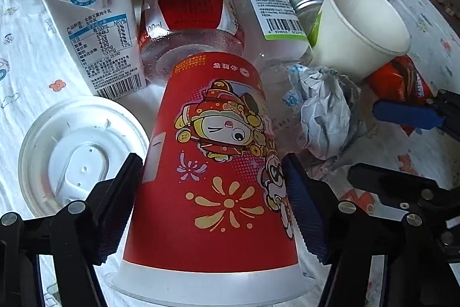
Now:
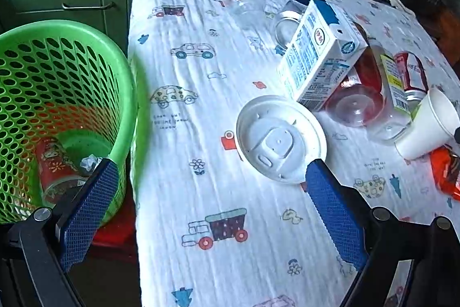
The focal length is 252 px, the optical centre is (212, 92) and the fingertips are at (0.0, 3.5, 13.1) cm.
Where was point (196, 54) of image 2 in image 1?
out of view
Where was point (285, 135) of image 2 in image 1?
[91, 155]
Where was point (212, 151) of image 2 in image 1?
[21, 208]
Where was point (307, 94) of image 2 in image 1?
[95, 82]
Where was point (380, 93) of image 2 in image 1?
[219, 29]
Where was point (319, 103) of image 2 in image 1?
[135, 79]
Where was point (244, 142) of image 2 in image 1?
[44, 184]
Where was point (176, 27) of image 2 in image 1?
out of view
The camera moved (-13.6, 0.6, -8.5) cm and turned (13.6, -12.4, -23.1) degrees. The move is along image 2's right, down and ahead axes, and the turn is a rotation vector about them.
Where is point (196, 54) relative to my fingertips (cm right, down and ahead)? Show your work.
Match in image 1: out of view, so can't triangulate
Depth by eye ≈ 29.6 cm
Right of the camera = (x - centre x) · depth / focal length = (196 - 212) · 29.6 / 252 = -1.9 cm
Down from the camera = (y - centre y) · depth / focal length = (54 - 92) · 29.6 / 252 = -4.5 cm
From the fingertips = (right, down, depth) - fingertips = (-1.9, -4.5, 29.6) - (0.0, 3.5, 13.1) = (-1.9, -8.0, 16.5) cm
Between the fingers? no
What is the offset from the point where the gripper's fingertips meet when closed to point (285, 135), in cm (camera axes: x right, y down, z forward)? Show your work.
Match in image 1: (91, 155)
Lens distortion: too large to triangulate
Depth by eye ≈ 23.8 cm
Right of the camera ≈ 7.2 cm
Down from the camera ≈ 4.2 cm
From the fingertips = (right, down, depth) - fingertips = (7.2, 4.2, 23.8) - (0.0, 3.5, 13.1) = (7.2, 0.7, 10.7) cm
Between the fingers? no
